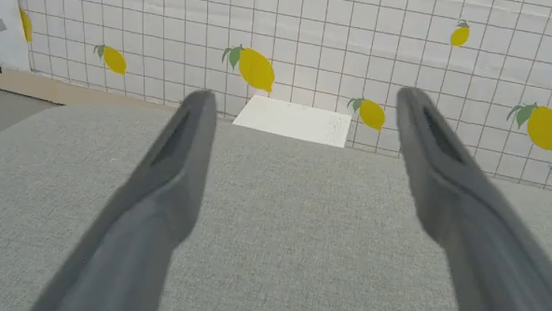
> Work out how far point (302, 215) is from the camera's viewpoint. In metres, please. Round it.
0.36 m
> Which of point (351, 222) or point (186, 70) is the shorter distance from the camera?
point (351, 222)
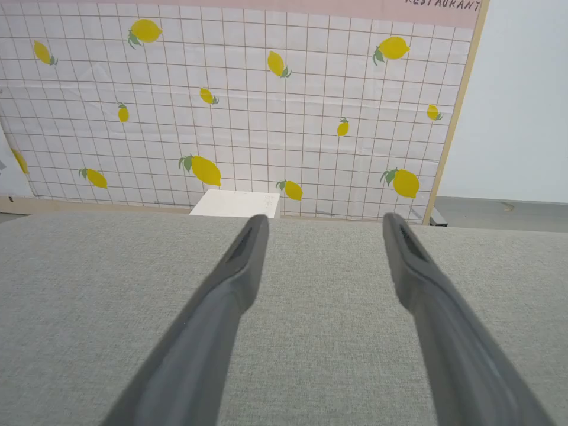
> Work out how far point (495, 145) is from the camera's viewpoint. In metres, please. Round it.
0.92 m
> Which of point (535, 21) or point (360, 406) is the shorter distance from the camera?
point (360, 406)
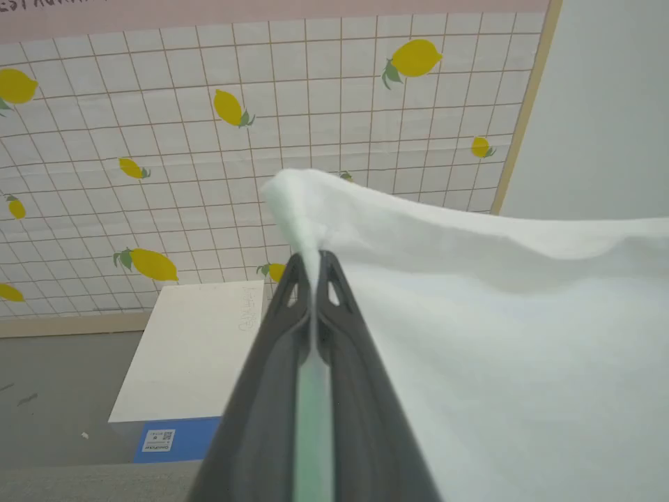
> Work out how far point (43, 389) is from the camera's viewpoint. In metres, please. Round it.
0.68 m
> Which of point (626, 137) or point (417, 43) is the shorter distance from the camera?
point (417, 43)
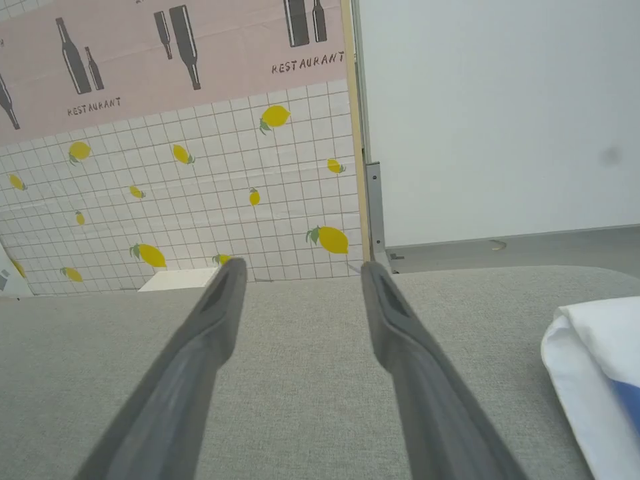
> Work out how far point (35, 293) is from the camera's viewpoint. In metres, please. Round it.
1.17 m
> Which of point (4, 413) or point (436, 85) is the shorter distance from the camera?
point (4, 413)
